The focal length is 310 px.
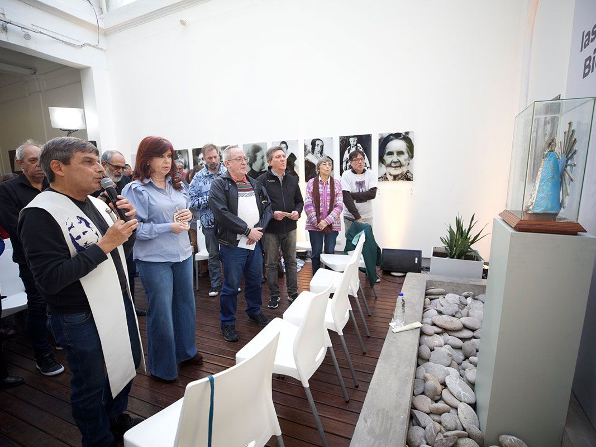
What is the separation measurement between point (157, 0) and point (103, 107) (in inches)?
111

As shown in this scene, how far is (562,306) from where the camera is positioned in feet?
4.95

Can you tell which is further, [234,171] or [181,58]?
[181,58]

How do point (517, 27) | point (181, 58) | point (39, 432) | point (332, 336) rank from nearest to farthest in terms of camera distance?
point (39, 432)
point (332, 336)
point (517, 27)
point (181, 58)

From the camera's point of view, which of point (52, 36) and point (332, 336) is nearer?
point (332, 336)

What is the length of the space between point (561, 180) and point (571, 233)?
31cm

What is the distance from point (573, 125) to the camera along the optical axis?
160 centimetres

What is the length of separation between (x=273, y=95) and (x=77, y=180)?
4.89 m

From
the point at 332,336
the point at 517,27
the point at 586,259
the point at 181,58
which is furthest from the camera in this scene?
the point at 181,58

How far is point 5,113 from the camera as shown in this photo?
1013 cm

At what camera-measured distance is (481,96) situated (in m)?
4.51

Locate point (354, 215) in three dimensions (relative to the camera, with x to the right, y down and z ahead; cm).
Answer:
(80, -11, 427)

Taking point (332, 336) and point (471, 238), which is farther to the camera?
point (471, 238)

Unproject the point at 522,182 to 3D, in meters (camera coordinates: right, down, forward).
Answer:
(1.37, -0.25, 1.85)

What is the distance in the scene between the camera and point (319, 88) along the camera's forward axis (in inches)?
216

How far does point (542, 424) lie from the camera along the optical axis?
65.3 inches

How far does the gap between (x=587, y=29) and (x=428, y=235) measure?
11.3 feet

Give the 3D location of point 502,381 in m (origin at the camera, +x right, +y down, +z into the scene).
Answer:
(1.14, 0.87, 1.68)

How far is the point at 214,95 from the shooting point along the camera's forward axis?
645 cm

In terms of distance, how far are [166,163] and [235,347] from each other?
1853 mm

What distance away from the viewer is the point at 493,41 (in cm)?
434

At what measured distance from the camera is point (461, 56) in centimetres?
453

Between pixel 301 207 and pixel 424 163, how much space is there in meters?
2.50
